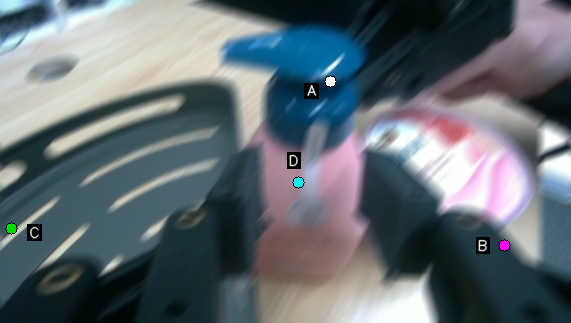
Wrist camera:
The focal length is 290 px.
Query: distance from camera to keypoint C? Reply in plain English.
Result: The camera is 209 millimeters from keypoint C.
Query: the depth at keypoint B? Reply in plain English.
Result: Close to 61 millimeters.
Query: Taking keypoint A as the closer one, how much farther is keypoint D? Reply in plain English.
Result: I'd say 20 millimeters.
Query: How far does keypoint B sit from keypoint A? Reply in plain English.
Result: About 80 millimeters apart.
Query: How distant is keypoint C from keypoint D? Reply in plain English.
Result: Just about 218 millimeters.
